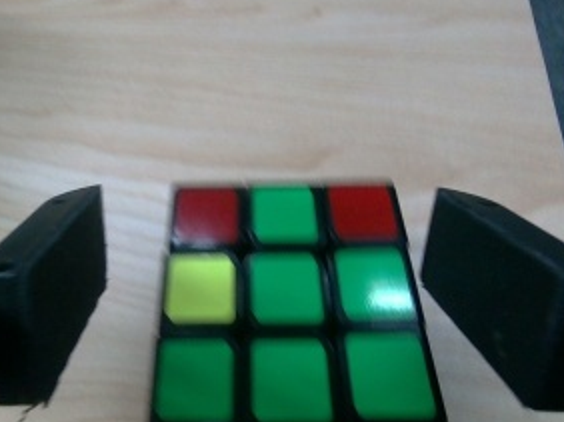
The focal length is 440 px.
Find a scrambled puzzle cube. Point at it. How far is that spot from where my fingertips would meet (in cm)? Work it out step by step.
Where the fingertips would meet: pixel (255, 219), depth ≈ 11.2 cm
Scrambled puzzle cube: pixel (293, 309), depth ≈ 9.1 cm
Ahead = object depth − fingertip depth = 9.1 − 11.2 = -2.1 cm
Right of the fingertips ≈ 0.6 cm
Down from the fingertips ≈ 1.8 cm
Distance = √(ahead² + right² + down²) = √((-2.1)² + 0.6² + 1.8²) = 2.8 cm
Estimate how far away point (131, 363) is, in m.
0.143
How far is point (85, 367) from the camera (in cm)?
14.4
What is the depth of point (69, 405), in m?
0.138
